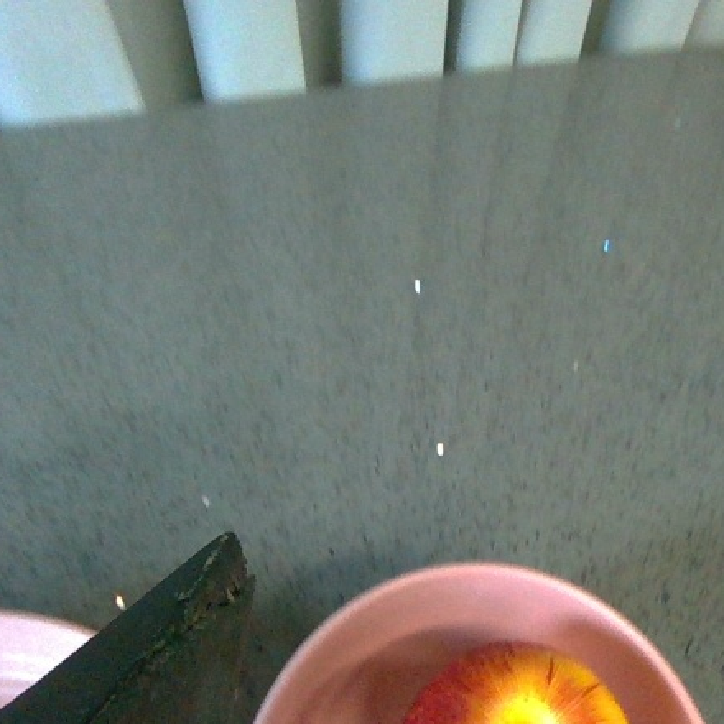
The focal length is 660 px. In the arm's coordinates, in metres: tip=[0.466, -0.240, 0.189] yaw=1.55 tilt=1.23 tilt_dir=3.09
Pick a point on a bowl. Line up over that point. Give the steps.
Bowl: at (334, 683)
Where the gripper would land: (436, 720)
Offset right in the image ≈ -0.029 m
Offset up in the image ≈ 0.014 m
Image right, in the arm's axes = (cos(yaw), sin(yaw)) = (cos(1.55), sin(1.55)) = (0.021, 1.000)
Image up, in the arm's axes = (-sin(yaw), cos(yaw)) = (-1.000, 0.021)
Move = offset right × image right + offset up × image up = -0.029 × (0.021, 1.000) + 0.014 × (-1.000, 0.021) = (-0.015, -0.029) m
Target = tip + move = (0.466, -0.240) + (-0.015, -0.029) = (0.451, -0.269) m
Length of the move = √((-0.015)² + (-0.029)²) = 0.033 m
Lined up before moving (within 0.02 m)? 0.033 ≥ 0.02, so no
